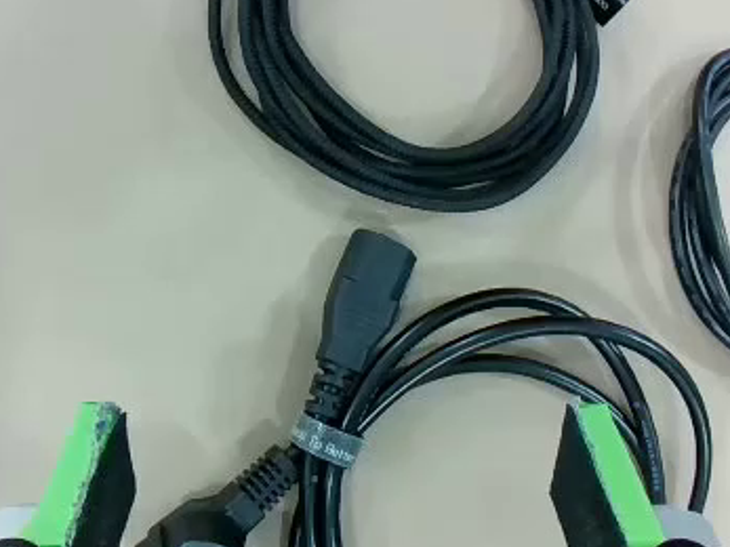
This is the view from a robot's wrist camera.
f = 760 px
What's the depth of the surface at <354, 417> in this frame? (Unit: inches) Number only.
9.4

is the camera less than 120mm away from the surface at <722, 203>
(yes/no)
No.

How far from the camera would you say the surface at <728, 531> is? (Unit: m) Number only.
0.285

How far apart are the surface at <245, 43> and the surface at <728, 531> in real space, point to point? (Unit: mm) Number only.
270

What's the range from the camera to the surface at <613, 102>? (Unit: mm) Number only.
281

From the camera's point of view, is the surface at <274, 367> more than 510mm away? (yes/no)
No.

